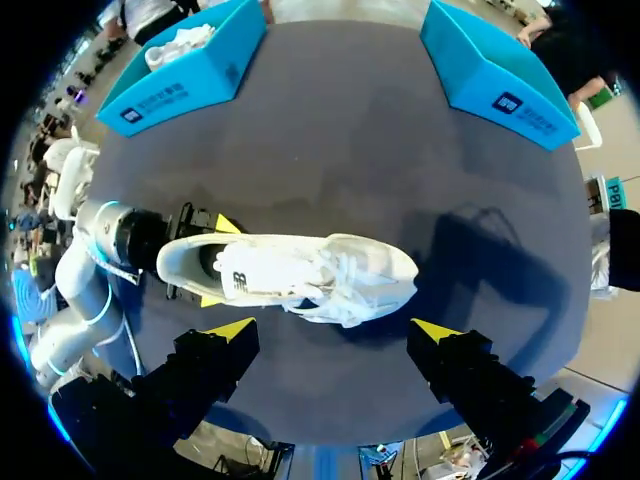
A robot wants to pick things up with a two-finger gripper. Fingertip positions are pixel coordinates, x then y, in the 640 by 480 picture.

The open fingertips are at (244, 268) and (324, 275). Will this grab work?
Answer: No

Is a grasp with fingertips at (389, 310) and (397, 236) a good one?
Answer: No

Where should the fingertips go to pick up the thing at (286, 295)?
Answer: [[282, 312], [284, 229]]

